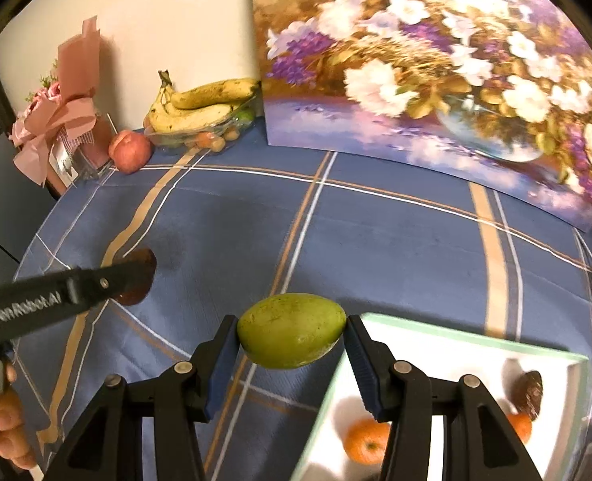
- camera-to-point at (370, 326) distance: 6.6 inches
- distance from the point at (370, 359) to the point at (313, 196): 8.2 inches
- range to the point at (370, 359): 3.1 inches
